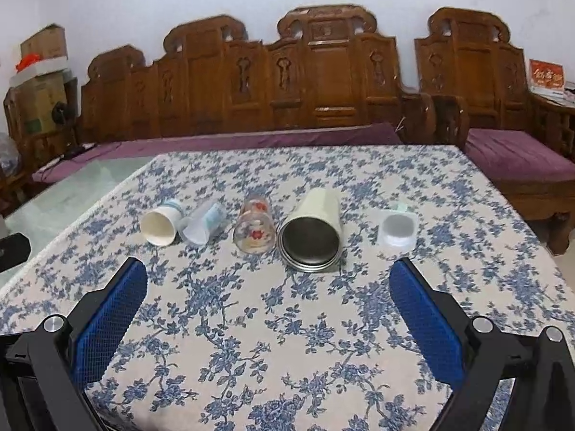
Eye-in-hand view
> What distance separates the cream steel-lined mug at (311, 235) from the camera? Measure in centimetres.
The depth is 43.1 centimetres.
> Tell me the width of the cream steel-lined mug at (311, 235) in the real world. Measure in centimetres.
Around 8.8 centimetres across.
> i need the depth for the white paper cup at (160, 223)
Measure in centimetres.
Depth: 49.9 centimetres.
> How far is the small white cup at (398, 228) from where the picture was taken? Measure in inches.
It's roughly 16.5 inches from the lens.
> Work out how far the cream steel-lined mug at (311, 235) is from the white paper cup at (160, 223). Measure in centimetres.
Best guess: 26.4 centimetres.
